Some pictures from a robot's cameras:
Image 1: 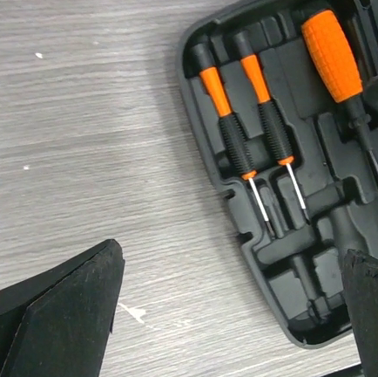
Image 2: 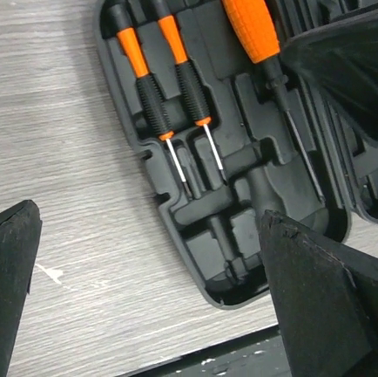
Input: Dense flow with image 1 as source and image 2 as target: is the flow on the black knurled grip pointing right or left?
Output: left
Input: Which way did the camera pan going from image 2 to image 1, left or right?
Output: left
